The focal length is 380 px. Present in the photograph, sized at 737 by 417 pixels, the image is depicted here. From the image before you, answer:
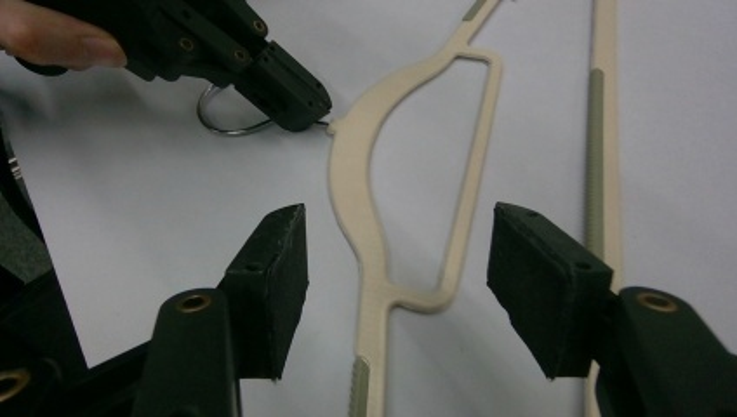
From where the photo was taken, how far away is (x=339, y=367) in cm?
13.1

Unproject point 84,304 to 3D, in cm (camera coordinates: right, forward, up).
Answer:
(-11.2, 14.9, -3.9)

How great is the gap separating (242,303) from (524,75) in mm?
194

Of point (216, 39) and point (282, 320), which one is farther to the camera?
point (216, 39)

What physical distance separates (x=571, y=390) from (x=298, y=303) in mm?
98

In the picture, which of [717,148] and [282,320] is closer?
[282,320]

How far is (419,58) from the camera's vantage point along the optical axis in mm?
217

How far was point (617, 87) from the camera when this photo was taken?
0.194m

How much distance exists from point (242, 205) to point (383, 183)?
64 mm

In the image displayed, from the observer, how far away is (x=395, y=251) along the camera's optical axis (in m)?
0.153

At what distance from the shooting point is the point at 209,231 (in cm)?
16.3

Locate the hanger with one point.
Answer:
(365, 200)

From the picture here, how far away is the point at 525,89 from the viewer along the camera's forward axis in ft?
0.651

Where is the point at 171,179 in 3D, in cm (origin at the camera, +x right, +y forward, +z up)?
(-9.4, 18.1, 1.4)

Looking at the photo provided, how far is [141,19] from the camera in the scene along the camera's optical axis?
132mm

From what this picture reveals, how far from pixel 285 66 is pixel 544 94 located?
13.2cm

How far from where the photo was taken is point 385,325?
0.137 meters
